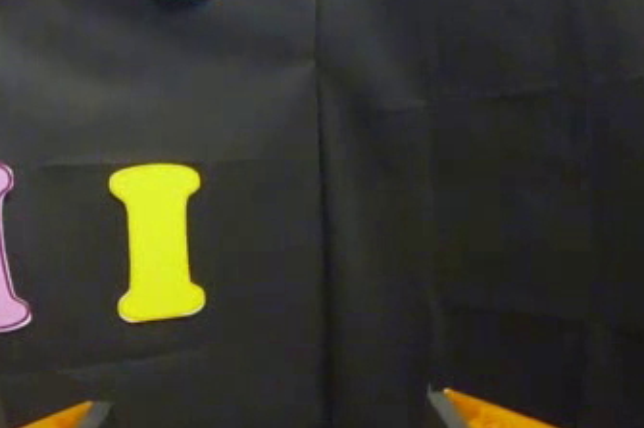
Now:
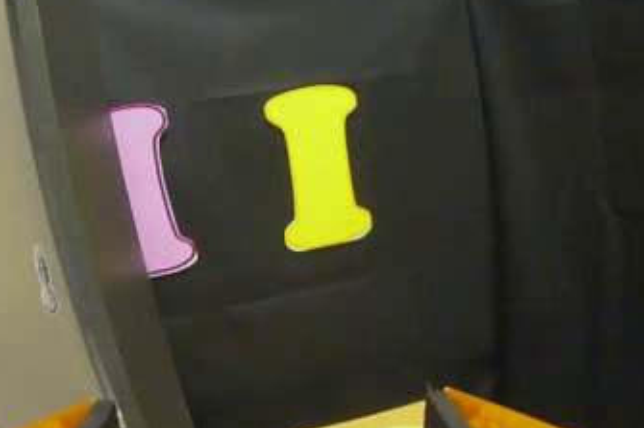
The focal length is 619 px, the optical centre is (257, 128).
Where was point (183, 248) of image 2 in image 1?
[18, 309]
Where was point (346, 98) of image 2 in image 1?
[191, 178]
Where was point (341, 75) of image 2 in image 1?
[187, 155]
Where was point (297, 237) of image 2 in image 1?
[130, 308]
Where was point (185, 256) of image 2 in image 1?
[19, 316]
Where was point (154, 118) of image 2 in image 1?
[1, 177]
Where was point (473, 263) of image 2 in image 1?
[302, 343]
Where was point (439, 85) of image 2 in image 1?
[281, 170]
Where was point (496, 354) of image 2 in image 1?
out of view
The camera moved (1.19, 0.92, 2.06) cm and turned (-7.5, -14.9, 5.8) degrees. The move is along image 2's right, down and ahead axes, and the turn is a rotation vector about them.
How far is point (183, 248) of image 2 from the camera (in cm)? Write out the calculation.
In image 1: (18, 309)
Lens distortion: too large to triangulate
Depth by eye ≈ 88.6 cm
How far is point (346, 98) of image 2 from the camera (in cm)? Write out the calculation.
In image 1: (191, 178)
Lens distortion: too large to triangulate
Depth by eye ≈ 93.0 cm
